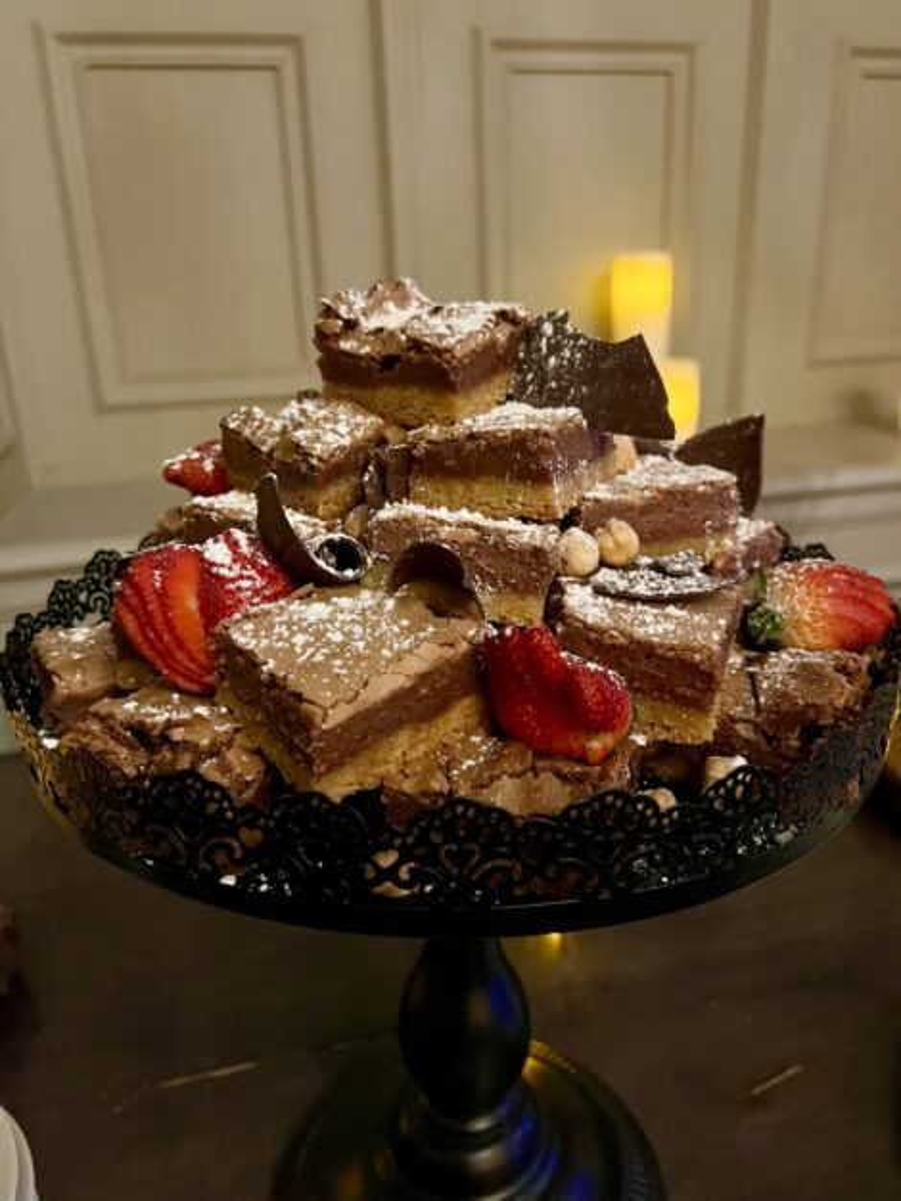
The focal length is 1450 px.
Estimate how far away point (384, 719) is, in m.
0.381
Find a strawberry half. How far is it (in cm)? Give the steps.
Position in the image: (192, 600)
Edges: (133, 644), (265, 548)
Size in pixels = sqrt((265 - 133)^2 + (644 - 548)^2) = 163 px
True size: about 4.7 cm
Distance from the camera = focal length * true size / size in pixels = 1450 * 4.7 / 163 = 41.8 cm
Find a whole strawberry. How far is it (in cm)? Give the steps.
Position in the image: (821, 608)
Edges: (748, 613), (892, 608)
Size in pixels = sqrt((892 - 748)^2 + (613 - 608)^2) = 144 px
True size: about 4.4 cm
Distance from the camera = focal length * true size / size in pixels = 1450 * 4.4 / 144 = 44.3 cm
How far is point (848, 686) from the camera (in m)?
0.418
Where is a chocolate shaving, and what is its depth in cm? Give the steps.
Position in the image: (591, 378)
Edges: (520, 345), (671, 418)
Size in pixels = sqrt((671 - 520)^2 + (418 - 345)^2) = 168 px
True size: about 5.4 cm
Distance from the camera = focal length * true size / size in pixels = 1450 * 5.4 / 168 = 46.6 cm
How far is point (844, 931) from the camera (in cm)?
56.1
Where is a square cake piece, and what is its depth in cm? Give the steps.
Position in the image: (349, 682)
Edges: (223, 686), (478, 682)
Size in pixels = sqrt((478 - 223)^2 + (686 - 682)^2) = 255 px
True size: about 6.8 cm
Distance from the camera = focal length * true size / size in pixels = 1450 * 6.8 / 255 = 38.7 cm
